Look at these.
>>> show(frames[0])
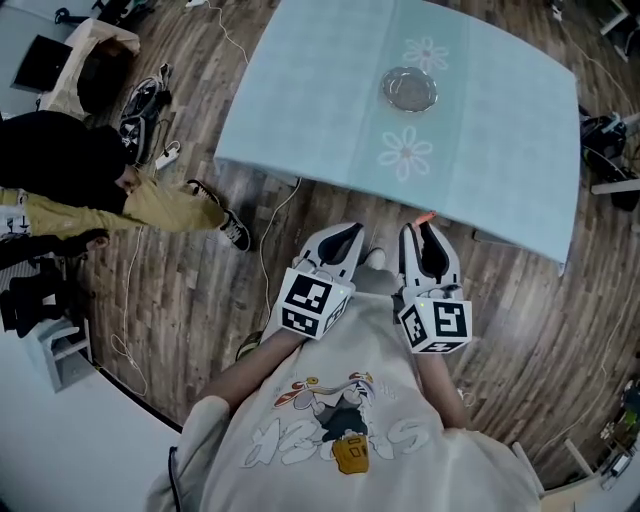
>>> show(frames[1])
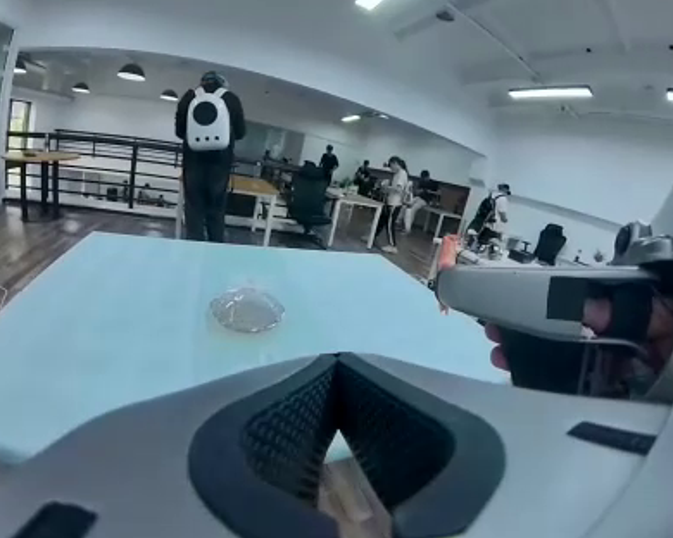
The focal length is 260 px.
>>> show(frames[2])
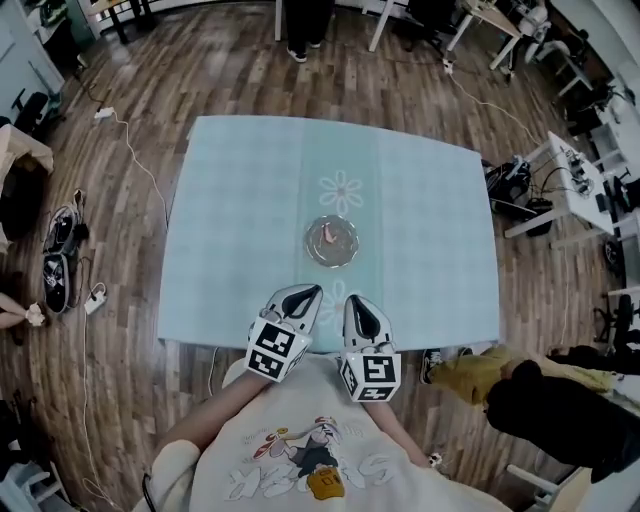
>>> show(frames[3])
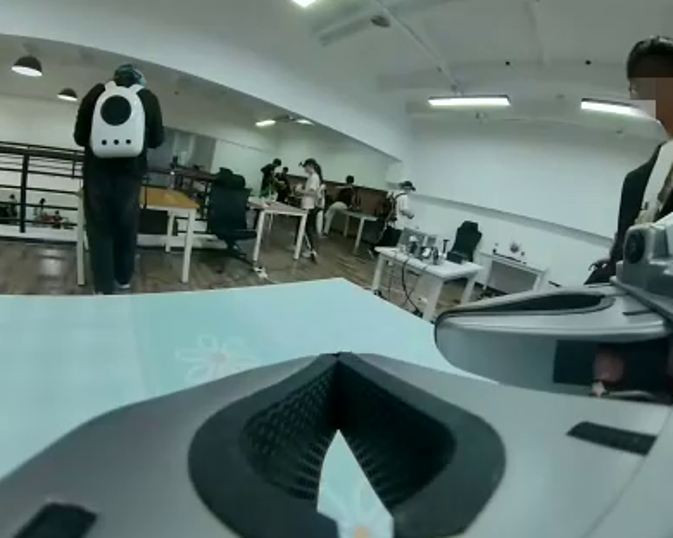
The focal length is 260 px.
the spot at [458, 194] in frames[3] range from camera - 4.5 m.
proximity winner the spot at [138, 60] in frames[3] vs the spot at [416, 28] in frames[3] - The spot at [138, 60] in frames[3].
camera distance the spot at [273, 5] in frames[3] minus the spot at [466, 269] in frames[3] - 0.3 m.
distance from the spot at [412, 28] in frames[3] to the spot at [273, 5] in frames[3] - 1.8 m.
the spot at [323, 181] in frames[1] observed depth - 3.3 m.
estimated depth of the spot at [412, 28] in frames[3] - 2.3 m.
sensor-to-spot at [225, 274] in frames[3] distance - 2.5 m.
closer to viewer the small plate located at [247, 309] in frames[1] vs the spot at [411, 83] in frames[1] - The small plate located at [247, 309] in frames[1].
